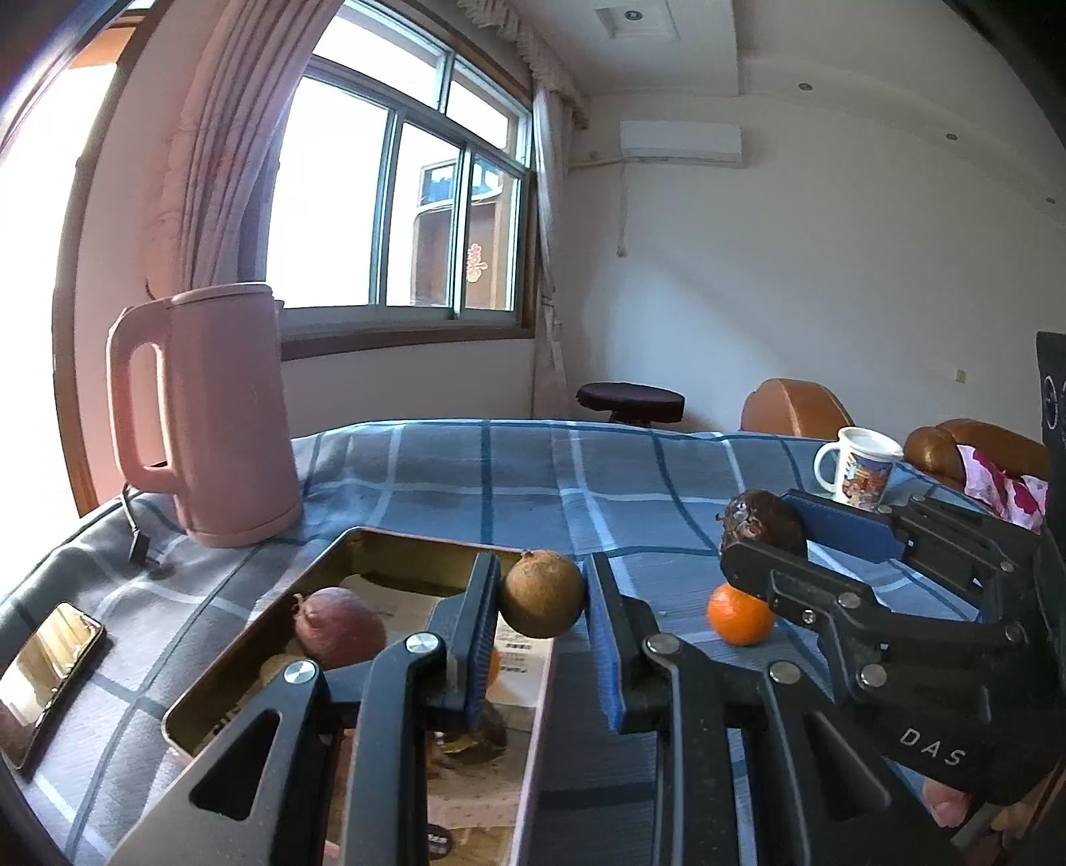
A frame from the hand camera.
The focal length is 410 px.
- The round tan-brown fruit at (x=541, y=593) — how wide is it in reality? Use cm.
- Roughly 2.2 cm.
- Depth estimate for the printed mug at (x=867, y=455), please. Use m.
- Roughly 0.381 m.
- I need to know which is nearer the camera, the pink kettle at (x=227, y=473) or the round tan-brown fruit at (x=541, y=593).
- The round tan-brown fruit.
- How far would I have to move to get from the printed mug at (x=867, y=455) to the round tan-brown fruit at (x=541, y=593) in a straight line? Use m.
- Roughly 0.493 m.
